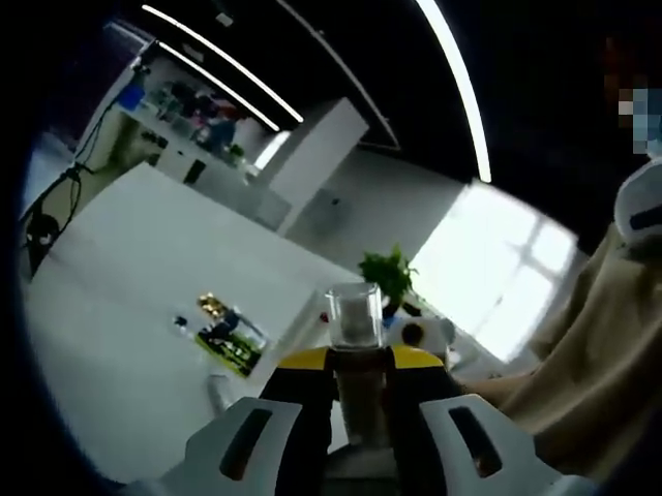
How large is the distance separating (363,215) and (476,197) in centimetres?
164.4

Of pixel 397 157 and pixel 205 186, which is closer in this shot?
pixel 205 186

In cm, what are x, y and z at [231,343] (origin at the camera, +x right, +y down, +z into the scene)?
(-22.7, 16.6, 34.0)

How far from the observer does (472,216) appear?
8.065 ft

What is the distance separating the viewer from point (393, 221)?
297.0cm

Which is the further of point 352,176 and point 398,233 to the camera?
point 352,176

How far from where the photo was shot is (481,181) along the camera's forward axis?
2.498 metres

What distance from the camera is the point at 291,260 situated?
3.473ft

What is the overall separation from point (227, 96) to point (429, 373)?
6.442 metres

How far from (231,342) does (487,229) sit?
2762 mm

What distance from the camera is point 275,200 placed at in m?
2.012

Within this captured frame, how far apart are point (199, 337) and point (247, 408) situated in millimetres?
344

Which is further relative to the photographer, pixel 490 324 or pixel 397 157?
pixel 397 157

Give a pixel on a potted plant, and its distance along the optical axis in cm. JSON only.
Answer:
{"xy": [388, 274], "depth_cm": 119.9}

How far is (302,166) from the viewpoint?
2.707 m

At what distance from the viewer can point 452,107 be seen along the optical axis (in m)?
2.026

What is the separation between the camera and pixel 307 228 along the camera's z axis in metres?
3.683

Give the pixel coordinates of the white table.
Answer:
(133, 270)

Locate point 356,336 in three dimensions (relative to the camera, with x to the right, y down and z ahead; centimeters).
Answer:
(0.2, 4.1, 10.4)

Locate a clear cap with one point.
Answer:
(355,316)
